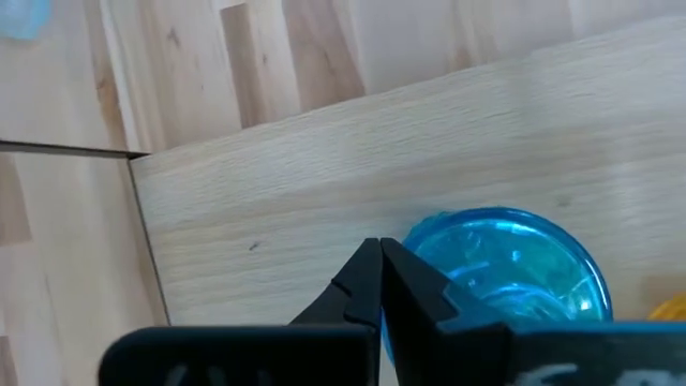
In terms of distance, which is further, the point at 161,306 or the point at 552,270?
the point at 161,306

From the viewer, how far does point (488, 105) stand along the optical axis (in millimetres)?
181

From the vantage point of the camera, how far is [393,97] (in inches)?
7.34

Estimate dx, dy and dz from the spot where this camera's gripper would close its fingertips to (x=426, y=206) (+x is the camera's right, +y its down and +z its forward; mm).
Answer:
(30, -12, 77)

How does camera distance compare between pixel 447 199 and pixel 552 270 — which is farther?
pixel 447 199

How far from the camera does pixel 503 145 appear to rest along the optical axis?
0.180m

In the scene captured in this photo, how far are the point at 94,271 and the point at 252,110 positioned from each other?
0.172m

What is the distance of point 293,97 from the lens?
237 mm

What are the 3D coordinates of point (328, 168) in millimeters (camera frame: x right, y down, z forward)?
(-12, -13, 191)

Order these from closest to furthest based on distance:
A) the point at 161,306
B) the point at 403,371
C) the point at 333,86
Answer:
the point at 403,371, the point at 333,86, the point at 161,306

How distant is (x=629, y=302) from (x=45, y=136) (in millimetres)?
394

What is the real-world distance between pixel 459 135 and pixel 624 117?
0.081 meters

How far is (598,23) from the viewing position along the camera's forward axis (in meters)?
0.212

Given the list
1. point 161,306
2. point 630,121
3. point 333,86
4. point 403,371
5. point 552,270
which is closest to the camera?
point 403,371

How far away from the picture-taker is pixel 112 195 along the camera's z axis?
255 millimetres

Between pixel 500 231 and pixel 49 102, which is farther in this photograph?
pixel 49 102

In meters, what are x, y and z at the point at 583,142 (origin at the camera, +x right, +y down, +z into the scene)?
(0.119, -0.026, 0.175)

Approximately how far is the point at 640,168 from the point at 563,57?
6.8cm

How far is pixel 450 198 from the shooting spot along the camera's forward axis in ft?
0.605

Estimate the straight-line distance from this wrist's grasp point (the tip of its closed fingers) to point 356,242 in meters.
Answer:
0.083

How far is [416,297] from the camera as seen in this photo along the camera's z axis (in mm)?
68

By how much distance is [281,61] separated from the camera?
0.776 feet

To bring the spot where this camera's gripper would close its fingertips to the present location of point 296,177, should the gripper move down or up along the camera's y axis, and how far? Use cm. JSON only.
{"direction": "up", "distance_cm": 2.7}

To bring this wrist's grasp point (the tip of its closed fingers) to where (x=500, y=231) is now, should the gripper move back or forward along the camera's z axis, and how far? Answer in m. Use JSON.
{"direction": "forward", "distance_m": 0.031}

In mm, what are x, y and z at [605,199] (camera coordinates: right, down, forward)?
(129, 3, 175)

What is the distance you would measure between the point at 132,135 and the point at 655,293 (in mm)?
336

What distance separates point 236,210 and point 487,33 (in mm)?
190
